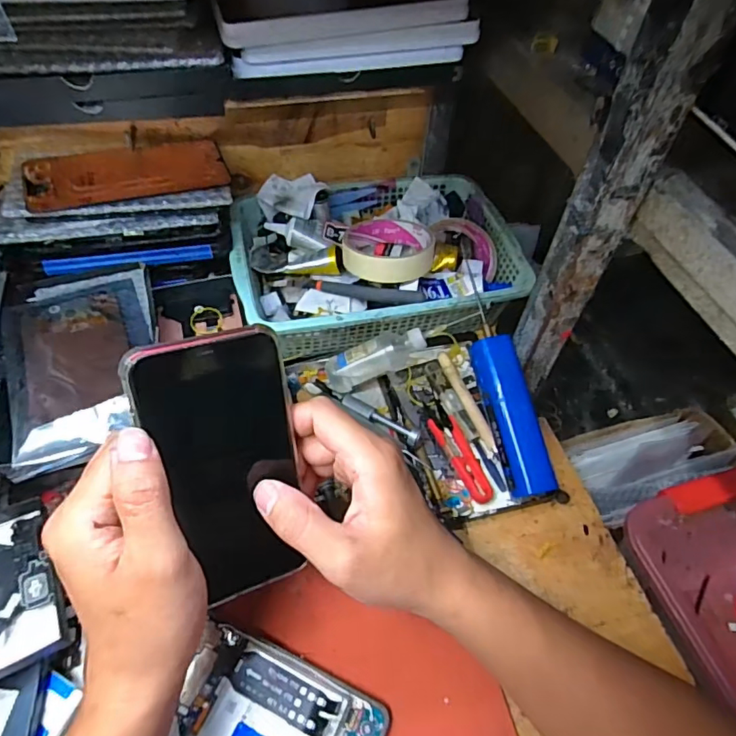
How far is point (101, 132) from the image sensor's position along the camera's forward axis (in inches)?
18.34

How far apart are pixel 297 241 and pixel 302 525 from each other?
33.0cm

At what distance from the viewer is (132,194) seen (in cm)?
42.2

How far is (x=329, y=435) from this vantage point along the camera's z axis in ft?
0.930

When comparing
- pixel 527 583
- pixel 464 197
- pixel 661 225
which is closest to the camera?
pixel 661 225

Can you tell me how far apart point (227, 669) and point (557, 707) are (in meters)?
0.200

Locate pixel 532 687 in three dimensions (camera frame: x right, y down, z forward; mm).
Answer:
(87, 169, 274)

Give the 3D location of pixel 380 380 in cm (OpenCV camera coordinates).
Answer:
(1.2, 1.2, 48.9)

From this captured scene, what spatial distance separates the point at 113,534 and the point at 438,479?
0.862 ft

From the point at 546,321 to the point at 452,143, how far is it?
0.261m

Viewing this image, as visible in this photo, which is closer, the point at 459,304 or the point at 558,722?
the point at 558,722

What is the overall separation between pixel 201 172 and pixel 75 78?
0.119 m

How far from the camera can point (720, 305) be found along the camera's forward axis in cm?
28.0

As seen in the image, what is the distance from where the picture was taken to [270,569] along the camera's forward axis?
31.9 cm

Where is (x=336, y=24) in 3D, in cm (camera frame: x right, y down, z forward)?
(-2.2, -24.3, 36.5)

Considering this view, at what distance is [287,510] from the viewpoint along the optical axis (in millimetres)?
267

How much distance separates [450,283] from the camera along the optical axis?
1.635ft

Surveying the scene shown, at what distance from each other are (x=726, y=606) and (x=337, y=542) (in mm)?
349

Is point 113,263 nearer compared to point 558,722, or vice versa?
point 558,722

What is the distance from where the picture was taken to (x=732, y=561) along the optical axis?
0.432 metres

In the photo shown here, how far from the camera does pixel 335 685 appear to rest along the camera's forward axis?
0.330 meters

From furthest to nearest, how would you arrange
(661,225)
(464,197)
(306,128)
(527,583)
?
1. (464,197)
2. (306,128)
3. (527,583)
4. (661,225)

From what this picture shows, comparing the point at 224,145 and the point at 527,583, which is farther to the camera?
the point at 224,145
